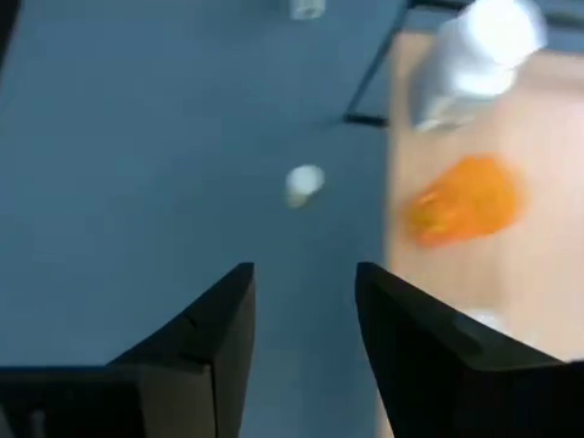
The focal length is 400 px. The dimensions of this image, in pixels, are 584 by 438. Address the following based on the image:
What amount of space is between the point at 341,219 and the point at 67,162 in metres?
0.287

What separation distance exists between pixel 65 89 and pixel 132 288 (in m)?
0.227

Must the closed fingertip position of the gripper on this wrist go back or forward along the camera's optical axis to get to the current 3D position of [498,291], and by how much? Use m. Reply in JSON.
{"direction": "forward", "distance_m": 0.153}

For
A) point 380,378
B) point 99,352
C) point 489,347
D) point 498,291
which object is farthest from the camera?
point 99,352

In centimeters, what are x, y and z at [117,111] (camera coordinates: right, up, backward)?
(-18.6, 11.5, -41.1)

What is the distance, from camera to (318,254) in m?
0.403

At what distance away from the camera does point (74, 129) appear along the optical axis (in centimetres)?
40.1

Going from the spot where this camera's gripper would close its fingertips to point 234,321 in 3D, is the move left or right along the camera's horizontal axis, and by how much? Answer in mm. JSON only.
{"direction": "left", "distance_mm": 17}

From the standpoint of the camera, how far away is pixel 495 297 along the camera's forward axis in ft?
0.859

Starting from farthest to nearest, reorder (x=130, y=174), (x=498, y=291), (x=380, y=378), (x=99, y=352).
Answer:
(x=130, y=174), (x=99, y=352), (x=498, y=291), (x=380, y=378)

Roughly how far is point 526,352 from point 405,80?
0.260 meters

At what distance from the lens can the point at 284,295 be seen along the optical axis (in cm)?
39.0

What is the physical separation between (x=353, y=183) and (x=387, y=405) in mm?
350

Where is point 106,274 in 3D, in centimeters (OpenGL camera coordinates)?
(-17.9, -5.3, -37.3)

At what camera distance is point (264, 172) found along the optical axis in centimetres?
41.6

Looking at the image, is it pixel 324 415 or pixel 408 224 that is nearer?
pixel 408 224

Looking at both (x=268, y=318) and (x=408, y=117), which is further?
(x=268, y=318)

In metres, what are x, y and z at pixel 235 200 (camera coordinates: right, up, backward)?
(-0.059, 0.020, -0.405)

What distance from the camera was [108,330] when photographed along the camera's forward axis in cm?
36.2

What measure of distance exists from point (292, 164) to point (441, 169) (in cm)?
17.8

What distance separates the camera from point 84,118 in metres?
0.405

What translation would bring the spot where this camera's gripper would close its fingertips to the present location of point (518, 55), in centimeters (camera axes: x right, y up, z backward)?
(11.2, 10.3, -9.9)

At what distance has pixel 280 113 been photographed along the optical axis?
432mm

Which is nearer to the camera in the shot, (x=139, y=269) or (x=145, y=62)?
(x=139, y=269)

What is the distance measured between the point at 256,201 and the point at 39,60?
0.928 ft

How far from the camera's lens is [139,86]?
42.0cm

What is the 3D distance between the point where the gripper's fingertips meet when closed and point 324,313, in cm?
29.1
